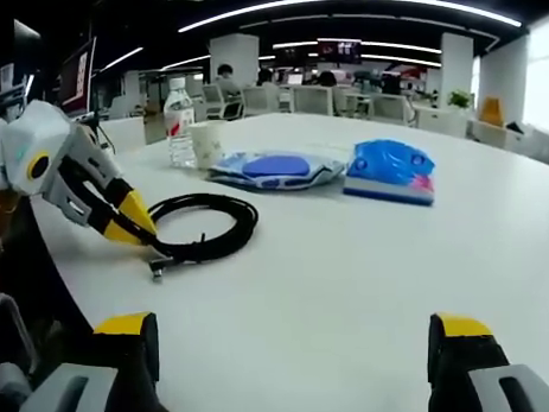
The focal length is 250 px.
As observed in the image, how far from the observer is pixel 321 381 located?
0.397ft

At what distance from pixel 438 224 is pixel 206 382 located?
0.978 feet

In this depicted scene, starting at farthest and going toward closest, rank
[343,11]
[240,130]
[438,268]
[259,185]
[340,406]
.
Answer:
1. [343,11]
2. [240,130]
3. [259,185]
4. [438,268]
5. [340,406]

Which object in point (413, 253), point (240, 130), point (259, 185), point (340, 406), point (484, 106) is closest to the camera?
point (340, 406)

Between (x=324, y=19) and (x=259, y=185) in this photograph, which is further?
(x=324, y=19)

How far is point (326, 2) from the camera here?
373.5cm

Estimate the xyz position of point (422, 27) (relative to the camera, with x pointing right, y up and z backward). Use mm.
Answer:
(3298, 4044, -3862)

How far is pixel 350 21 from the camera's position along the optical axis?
169.88 inches

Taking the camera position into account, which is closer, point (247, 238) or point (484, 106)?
point (247, 238)

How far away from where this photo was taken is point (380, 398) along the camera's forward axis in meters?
0.105

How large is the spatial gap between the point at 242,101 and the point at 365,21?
3.681 meters

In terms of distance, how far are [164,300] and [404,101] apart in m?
3.005

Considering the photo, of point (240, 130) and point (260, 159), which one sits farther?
point (240, 130)

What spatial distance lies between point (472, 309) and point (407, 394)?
10.1cm

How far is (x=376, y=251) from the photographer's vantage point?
0.232 metres

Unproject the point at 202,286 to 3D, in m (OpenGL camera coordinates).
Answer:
(-0.061, -0.067, -0.196)

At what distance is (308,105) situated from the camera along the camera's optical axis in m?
2.785

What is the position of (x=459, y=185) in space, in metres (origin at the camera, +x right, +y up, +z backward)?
(0.349, 0.038, -0.381)

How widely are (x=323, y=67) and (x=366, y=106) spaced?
50.68 inches

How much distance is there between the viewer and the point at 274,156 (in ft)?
1.439

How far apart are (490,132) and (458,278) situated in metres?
3.470

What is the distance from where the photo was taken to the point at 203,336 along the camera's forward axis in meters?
0.153

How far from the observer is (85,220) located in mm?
204
